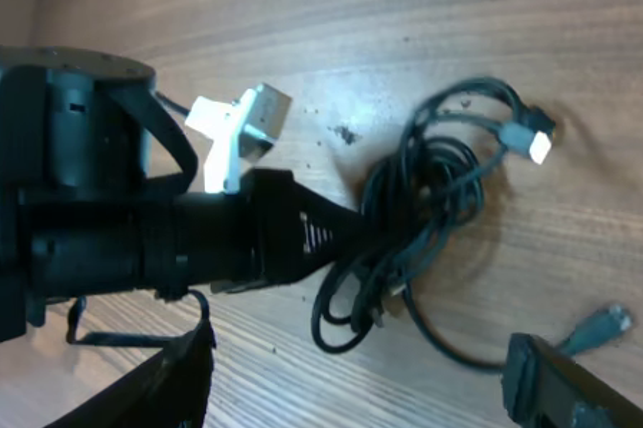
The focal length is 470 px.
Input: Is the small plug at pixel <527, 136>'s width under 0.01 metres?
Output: No
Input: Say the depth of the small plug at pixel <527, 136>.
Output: 0.284 metres
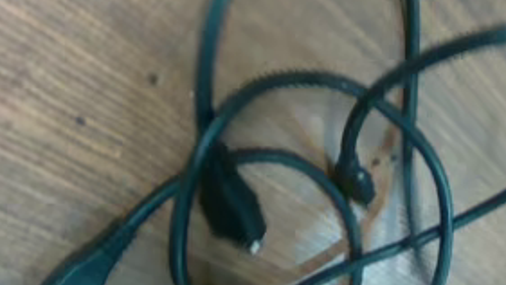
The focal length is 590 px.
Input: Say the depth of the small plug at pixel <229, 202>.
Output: 0.218 metres
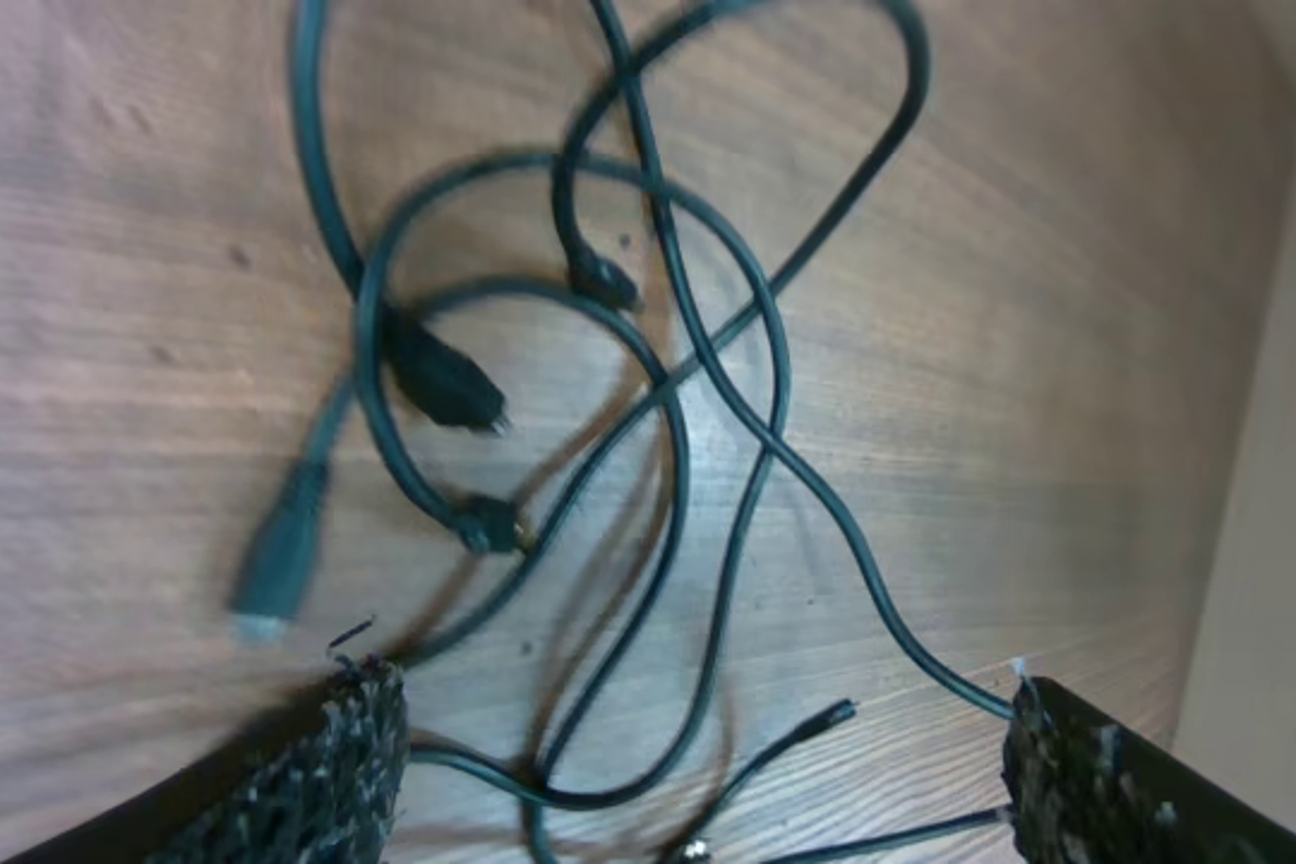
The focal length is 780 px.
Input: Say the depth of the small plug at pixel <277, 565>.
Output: 0.189 metres
